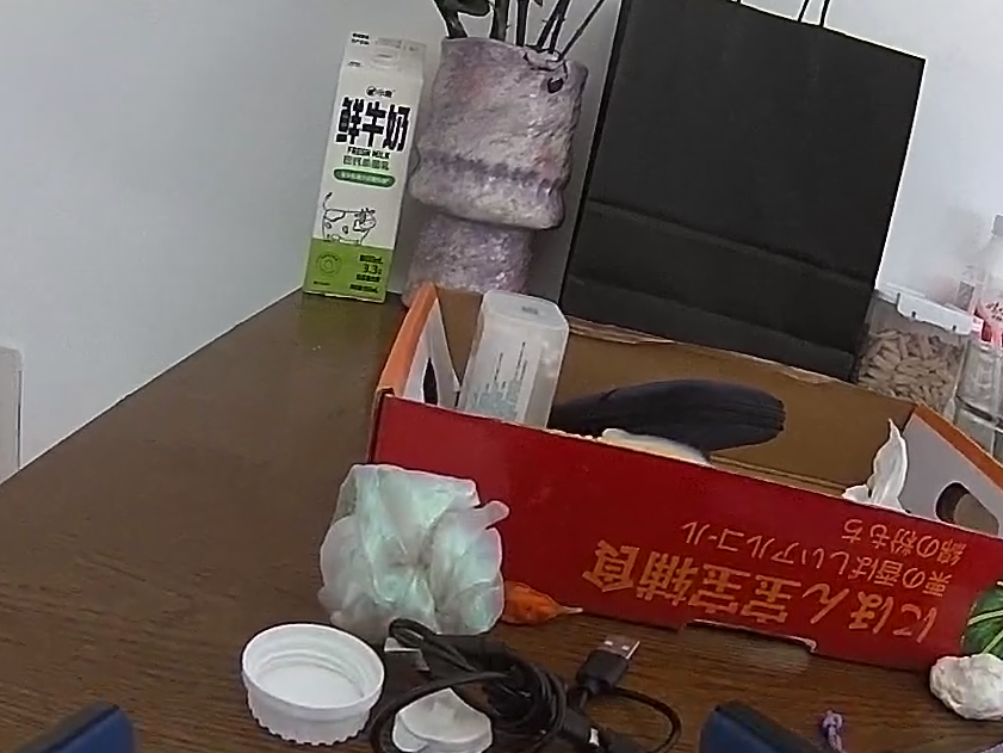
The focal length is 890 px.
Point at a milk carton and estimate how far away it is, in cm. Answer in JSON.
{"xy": [382, 76], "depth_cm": 69.9}
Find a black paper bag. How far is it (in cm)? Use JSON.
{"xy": [754, 136], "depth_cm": 65.3}
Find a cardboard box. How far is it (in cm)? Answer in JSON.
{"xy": [754, 539], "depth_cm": 32.0}
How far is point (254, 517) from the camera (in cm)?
37.2
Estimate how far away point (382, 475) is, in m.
0.281
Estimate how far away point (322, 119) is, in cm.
81.0
